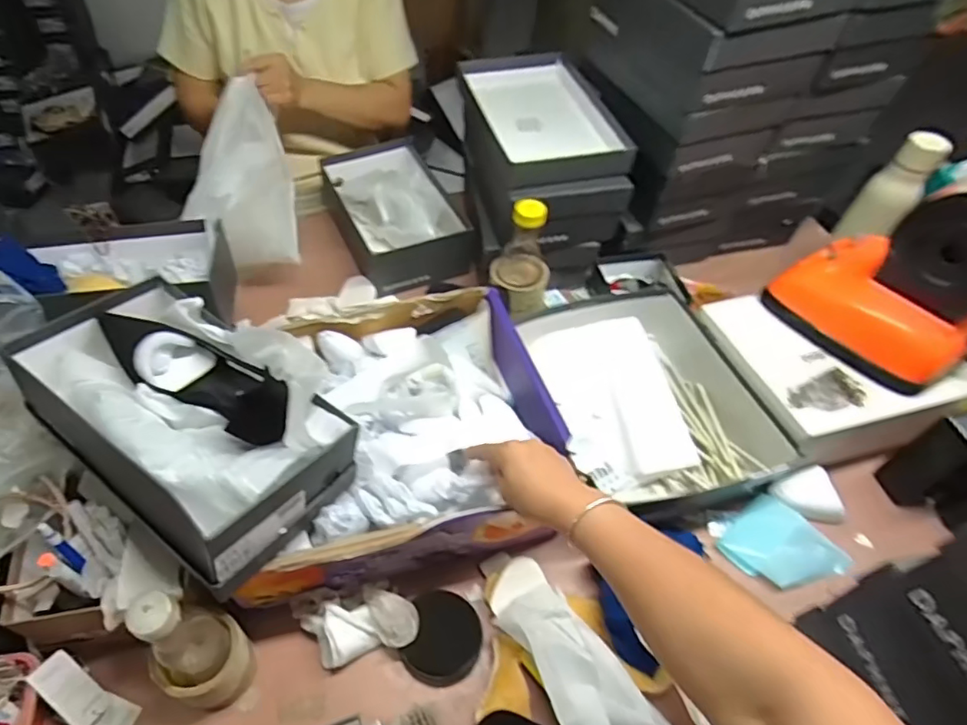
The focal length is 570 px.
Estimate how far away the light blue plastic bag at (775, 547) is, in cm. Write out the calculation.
Opposite edges: (756, 498), (844, 574)
True size parallel to the image plane ≈ 13.9 cm
Size in the image = √((844 - 756)² + (574 - 498)²) = 116 px
Distance = focal length · true size / size in the image = 570 · 13.9 / 116 = 68.3 cm
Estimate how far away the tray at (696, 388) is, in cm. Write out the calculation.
Opposite edges: (566, 305), (720, 504)
True size parallel to the image plane ≈ 34.1 cm
Size in the image = √((720 - 566)² + (504 - 305)²) = 252 px
Distance = focal length · true size / size in the image = 570 · 34.1 / 252 = 77.1 cm
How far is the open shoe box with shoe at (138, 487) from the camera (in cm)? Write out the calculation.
Opposite edges: (83, 306), (306, 528)
True size parallel to the image plane ≈ 31.3 cm
Size in the image = √((306 - 83)² + (528 - 306)²) = 315 px
Distance = focal length · true size / size in the image = 570 · 31.3 / 315 = 56.6 cm
